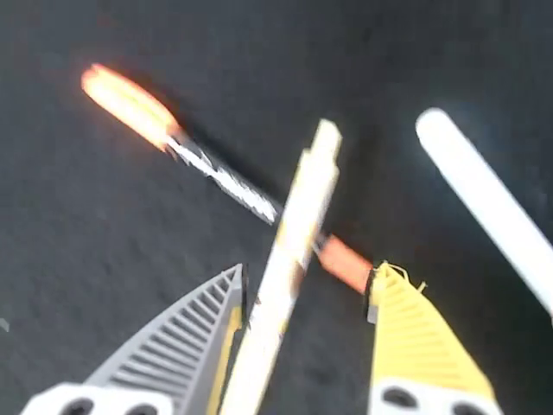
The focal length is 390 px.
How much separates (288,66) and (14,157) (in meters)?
0.135

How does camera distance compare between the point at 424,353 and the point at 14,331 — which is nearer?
the point at 424,353

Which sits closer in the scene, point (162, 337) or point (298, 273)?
point (162, 337)

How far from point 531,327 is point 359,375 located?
2.47 inches

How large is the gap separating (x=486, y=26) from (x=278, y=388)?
0.155 meters

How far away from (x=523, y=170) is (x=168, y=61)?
0.468 ft

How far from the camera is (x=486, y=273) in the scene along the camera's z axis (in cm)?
14.0

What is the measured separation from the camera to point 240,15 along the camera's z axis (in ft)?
0.525

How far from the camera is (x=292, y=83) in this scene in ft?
0.510

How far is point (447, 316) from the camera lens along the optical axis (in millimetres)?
143

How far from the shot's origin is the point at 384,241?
0.484 ft

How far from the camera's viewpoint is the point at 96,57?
17.5 cm

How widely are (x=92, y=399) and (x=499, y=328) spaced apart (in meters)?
0.132

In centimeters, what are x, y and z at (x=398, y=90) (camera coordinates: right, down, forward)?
(4.9, -4.2, 14.7)

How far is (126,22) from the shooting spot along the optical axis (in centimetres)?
17.2

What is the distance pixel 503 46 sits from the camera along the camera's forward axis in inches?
5.47

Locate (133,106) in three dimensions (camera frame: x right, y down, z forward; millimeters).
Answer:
(-55, -40, 163)

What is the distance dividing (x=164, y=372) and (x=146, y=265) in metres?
0.091

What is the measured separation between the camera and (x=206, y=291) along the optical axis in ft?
0.361

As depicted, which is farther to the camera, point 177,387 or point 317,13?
point 317,13

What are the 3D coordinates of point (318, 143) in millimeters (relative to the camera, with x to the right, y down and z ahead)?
(20, -23, 150)
